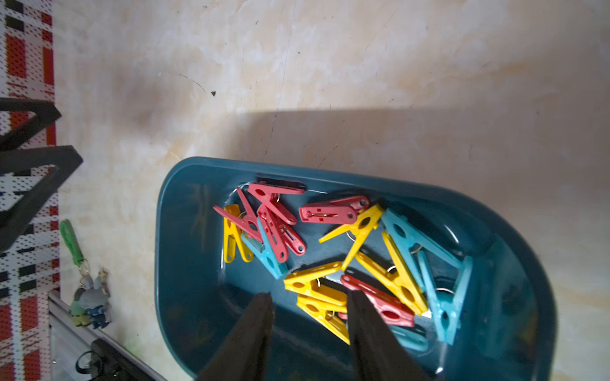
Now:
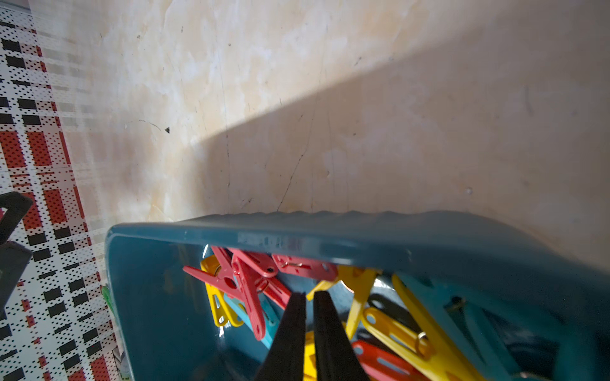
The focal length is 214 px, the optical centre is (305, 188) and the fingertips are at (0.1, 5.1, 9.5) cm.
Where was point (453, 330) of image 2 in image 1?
[410, 263]
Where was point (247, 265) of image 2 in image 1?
[273, 213]
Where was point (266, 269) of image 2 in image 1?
[286, 220]
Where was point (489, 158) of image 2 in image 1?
[447, 176]
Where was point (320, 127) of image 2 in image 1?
[355, 132]
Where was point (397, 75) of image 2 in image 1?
[411, 118]
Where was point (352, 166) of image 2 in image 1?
[370, 162]
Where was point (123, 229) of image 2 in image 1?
[199, 160]
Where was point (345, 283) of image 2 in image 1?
[350, 233]
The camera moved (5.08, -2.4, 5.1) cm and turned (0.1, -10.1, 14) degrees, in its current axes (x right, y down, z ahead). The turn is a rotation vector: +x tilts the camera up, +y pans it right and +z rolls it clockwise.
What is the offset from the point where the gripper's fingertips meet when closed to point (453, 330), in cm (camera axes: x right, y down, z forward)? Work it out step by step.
Same point in image 1: (410, 263)
Lens distortion: small
Corrected for the turn = (410, 263) rotated by (-0.1, 10.1, -14) degrees = (479, 237)
Parallax in y = 237 - 330 = -93 px
Pixels from centre = 237 - 188 = 49 px
Depth = (focal length * move down - pixels from centre * move ahead) / parallax = (214 * (-2.4) - 49 * 5.1) / (-93) = (-513.6 - 249.9) / (-93) = -763.5 / (-93) = 8.2 cm
Right of the camera ~ 5.7 cm
Down from the camera ~ 5.1 cm
From the fingertips = (right, down, depth) - fingertips = (5.7, 5.1, 8.2) - (0.1, 5.1, 9.5) = (5.6, 0.0, -1.3) cm
Is that point where the fingertips would close? no
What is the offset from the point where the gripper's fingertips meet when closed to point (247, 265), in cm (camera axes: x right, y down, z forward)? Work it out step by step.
Same point in image 1: (273, 213)
Lens distortion: small
Corrected for the turn = (273, 213) rotated by (-0.1, 10.1, -14) degrees = (318, 216)
Parallax in x = 318 - 247 = 71 px
Pixels from centre = 318 - 305 = 13 px
Depth = (focal length * move right - pixels from centre * move ahead) / parallax = (214 * 5.08 - 13 * 5.1) / 71 = (1087.12 - 66.3) / 71 = 1020.82 / 71 = 14.4 cm
Right of the camera ~ -3.9 cm
Down from the camera ~ 4.9 cm
From the fingertips = (right, down, depth) - fingertips = (-3.9, 4.9, 14.4) - (0.1, 5.1, 9.5) = (-4.0, -0.2, 4.9) cm
Is that point where the fingertips would close? no
